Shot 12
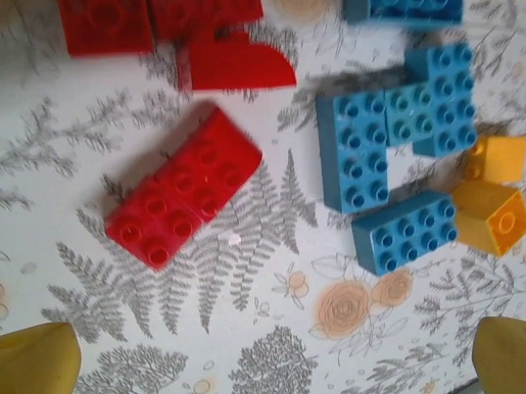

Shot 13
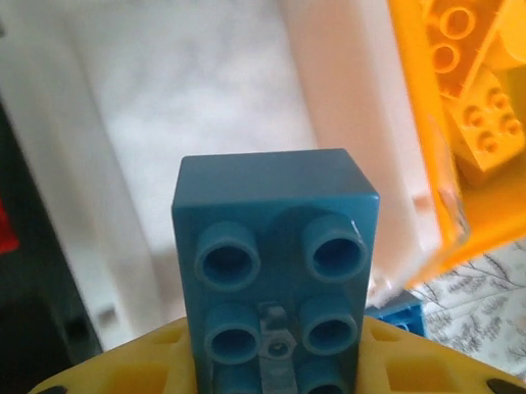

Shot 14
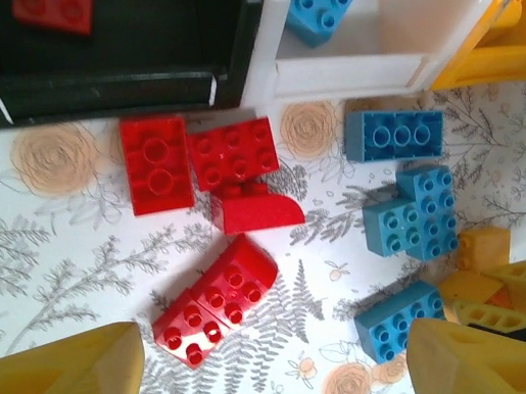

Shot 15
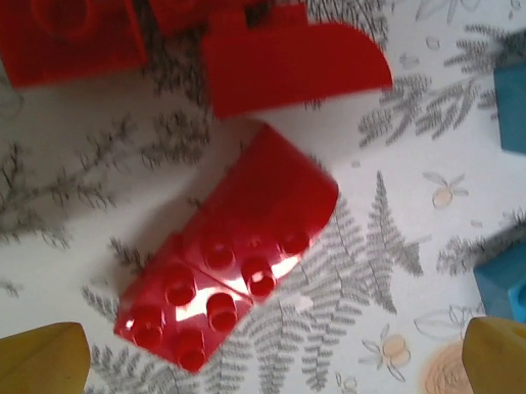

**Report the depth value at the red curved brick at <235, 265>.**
Around 0.121 m.

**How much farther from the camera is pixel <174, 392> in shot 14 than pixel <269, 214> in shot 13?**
0.189 m.

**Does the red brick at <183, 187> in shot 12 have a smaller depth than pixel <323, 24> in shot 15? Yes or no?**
No.

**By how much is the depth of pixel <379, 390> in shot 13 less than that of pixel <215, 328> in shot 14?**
0.166 m.

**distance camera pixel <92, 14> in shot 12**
Around 0.153 m.

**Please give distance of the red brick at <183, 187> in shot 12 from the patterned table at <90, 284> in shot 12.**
Around 0.069 m.

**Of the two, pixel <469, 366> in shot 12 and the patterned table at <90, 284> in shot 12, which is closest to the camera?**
The patterned table at <90, 284> in shot 12.

